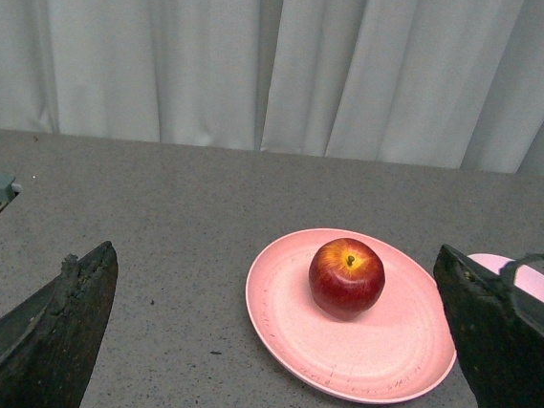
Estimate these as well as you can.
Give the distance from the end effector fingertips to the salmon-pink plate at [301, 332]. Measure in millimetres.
338
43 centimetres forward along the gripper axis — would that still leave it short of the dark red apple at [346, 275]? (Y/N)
N
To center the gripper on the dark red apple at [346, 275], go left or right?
right
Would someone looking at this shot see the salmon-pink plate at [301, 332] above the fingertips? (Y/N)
N
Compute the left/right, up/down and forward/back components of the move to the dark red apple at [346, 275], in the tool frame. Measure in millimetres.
right 102; down 208; forward 214
